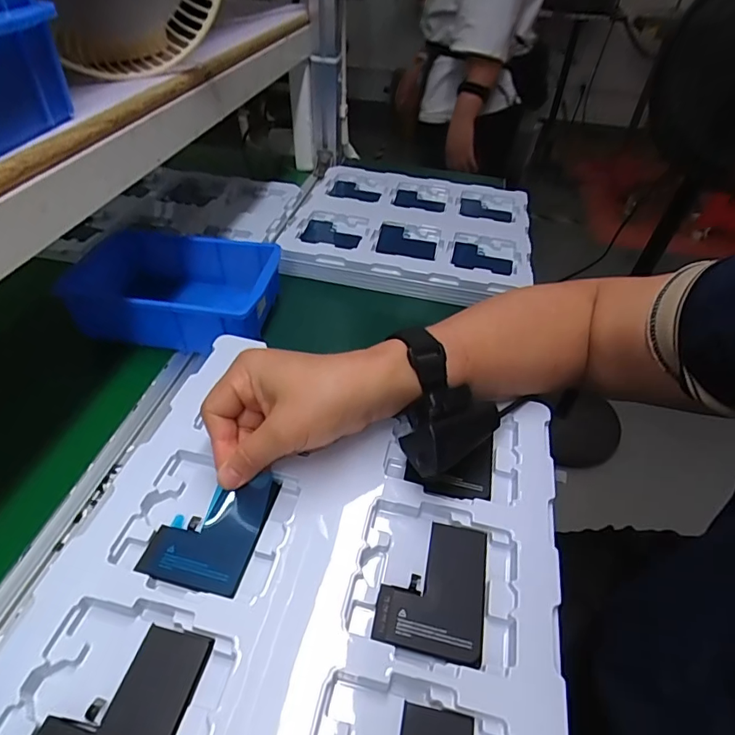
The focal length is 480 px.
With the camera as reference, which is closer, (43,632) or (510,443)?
(43,632)

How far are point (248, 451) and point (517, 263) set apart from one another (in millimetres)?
447

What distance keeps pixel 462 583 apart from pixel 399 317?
1.276ft

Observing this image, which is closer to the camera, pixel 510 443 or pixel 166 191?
pixel 510 443

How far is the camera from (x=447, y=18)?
110.9 centimetres

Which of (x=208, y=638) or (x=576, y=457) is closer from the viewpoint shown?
(x=208, y=638)

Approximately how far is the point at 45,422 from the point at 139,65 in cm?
41.1

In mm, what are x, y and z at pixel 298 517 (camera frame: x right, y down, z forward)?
(-43, 93, 296)

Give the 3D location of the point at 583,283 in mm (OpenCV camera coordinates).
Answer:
(174, -67, 386)

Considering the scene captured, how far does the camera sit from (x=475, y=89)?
41.43 inches

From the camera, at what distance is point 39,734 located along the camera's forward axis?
0.22 meters

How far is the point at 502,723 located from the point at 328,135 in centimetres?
82.7

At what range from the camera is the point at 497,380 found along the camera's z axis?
34.1 centimetres

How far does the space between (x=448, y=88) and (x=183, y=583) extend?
1414 mm

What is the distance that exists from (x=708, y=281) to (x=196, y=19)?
0.46 metres

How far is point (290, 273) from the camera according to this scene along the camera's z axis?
0.60 m

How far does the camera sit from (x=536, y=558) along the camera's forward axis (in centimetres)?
28.8

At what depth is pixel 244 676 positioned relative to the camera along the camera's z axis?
235 mm

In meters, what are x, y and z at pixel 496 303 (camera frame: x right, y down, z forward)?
(0.098, -0.048, 0.363)

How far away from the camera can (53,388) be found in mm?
572

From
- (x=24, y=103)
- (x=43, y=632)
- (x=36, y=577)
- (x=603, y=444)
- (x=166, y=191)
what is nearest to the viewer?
(x=43, y=632)

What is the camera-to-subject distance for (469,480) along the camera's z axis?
0.33m

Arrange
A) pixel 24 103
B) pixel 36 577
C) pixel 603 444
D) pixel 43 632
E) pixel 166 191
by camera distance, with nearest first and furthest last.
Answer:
pixel 43 632, pixel 24 103, pixel 36 577, pixel 166 191, pixel 603 444
